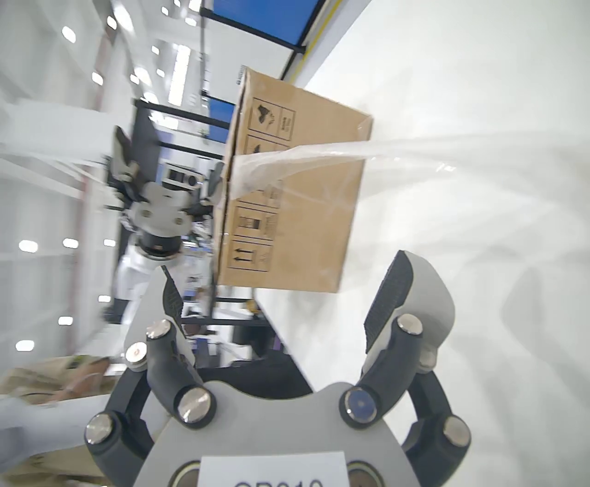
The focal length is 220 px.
Q: Please report how much more distance separates the camera from the spot at pixel (294, 126) than from the spot at pixel (423, 265).
A: 6.4 inches.
Q: From where this photo was taken, how far away is the spot at pixel (412, 56)?
A: 9.0 inches.
Q: How far is the spot at pixel (415, 35) beyond the spot at pixel (382, 398) as seen from the camera?
A: 6.3 inches.
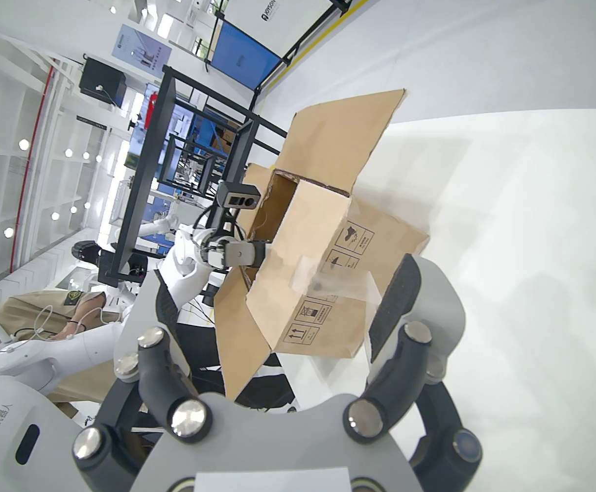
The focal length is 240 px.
Q: Please report how much more distance separates the camera from the spot at pixel (409, 127) than from the spot at pixel (341, 230).
A: 6.3 inches.
Q: From where this photo was taken, how far away is the spot at pixel (271, 432)?
A: 2.3 inches.
Q: How far is the spot at pixel (472, 25) beyond the spot at pixel (497, 180) as seen from the camera?
A: 30.2 inches.
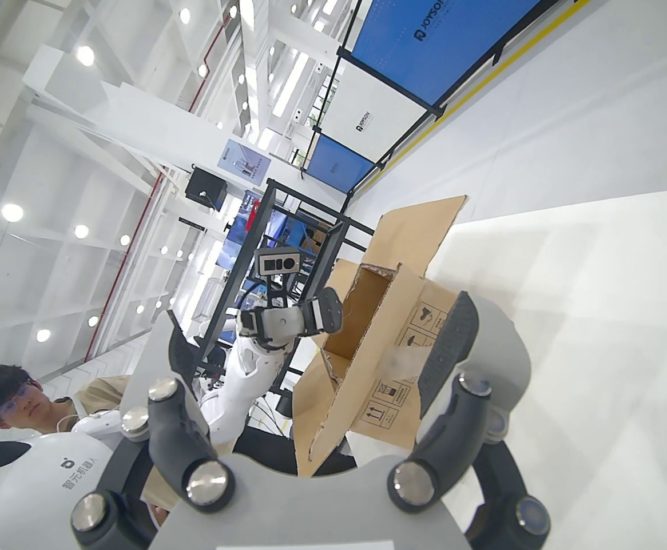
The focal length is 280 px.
Q: Please report how much more distance separates the camera from the spot at pixel (440, 24) than from the spot at pixel (535, 18).
A: 11.7 inches.
Q: From where this photo was taken, how far away is the spot at pixel (385, 51)?
A: 94.6 inches.
Q: How far is the spot at pixel (515, 103) beyond the spot at pixel (568, 294) as seen from the camera?
A: 53.5 inches.
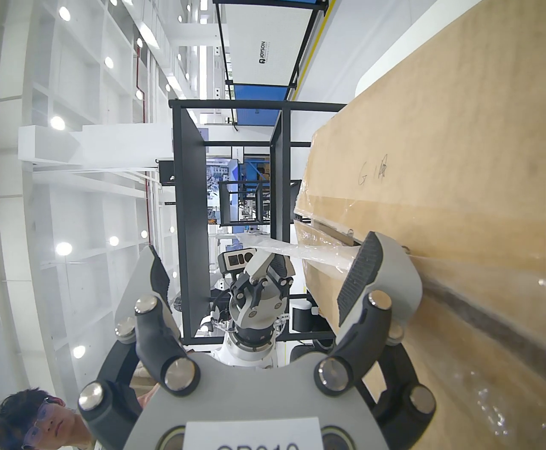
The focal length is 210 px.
Q: From where this photo was taken, how far away is the spot at pixel (189, 276)?
A: 27.3 inches.
